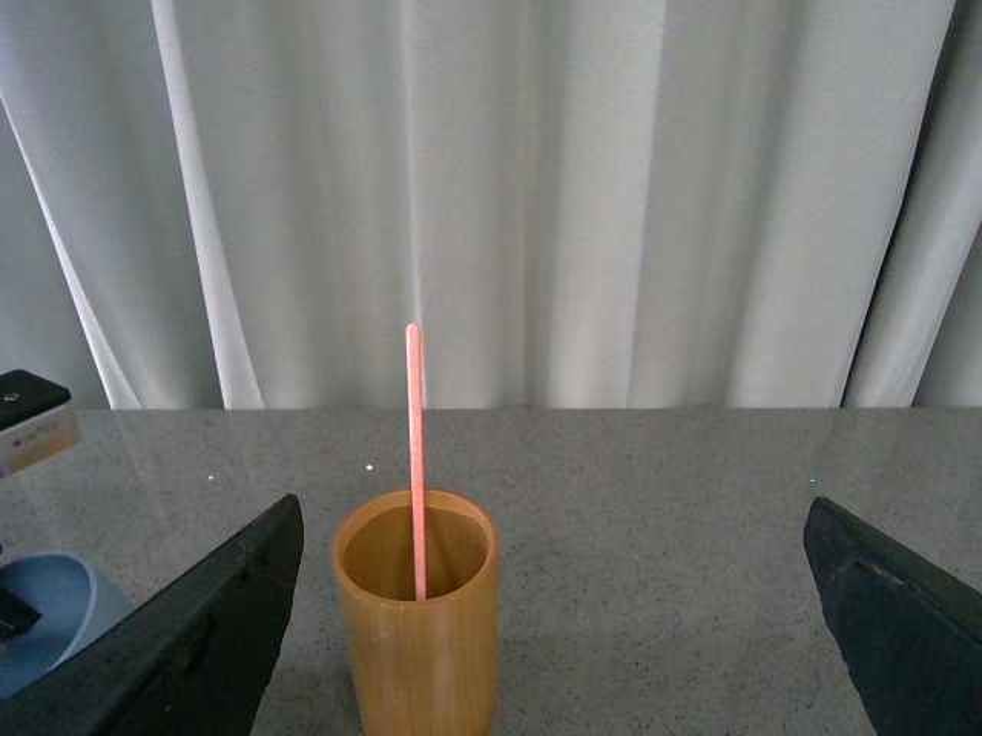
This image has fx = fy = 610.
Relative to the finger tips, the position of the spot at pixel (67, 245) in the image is higher.
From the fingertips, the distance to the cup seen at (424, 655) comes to 21 centimetres.
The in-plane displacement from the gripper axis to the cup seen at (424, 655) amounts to 4 centimetres left and 18 centimetres down.
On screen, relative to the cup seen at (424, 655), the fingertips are higher.
